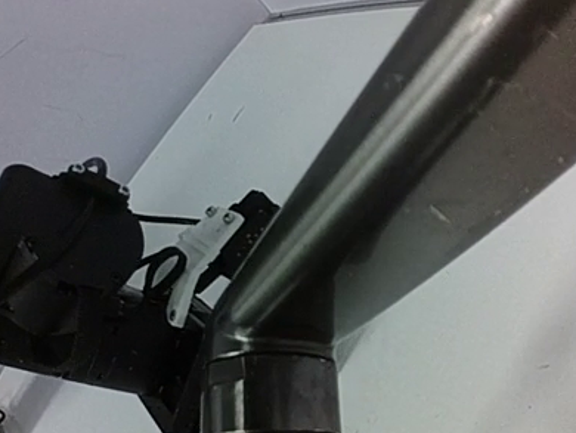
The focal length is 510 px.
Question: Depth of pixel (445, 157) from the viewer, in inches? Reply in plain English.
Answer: Pixel (445, 157) is at a depth of 2.4 in.

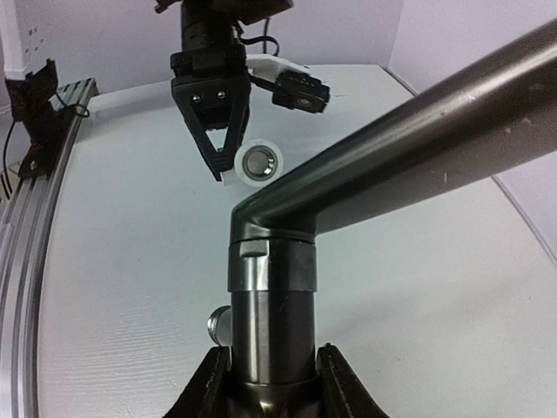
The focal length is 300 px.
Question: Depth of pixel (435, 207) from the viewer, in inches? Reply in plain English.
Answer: Pixel (435, 207) is at a depth of 15.0 in.

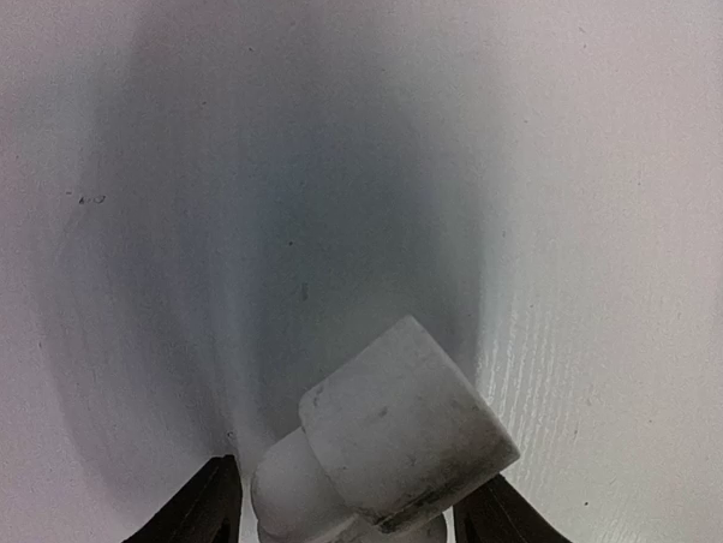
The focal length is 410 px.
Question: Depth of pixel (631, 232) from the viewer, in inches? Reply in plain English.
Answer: Pixel (631, 232) is at a depth of 4.0 in.

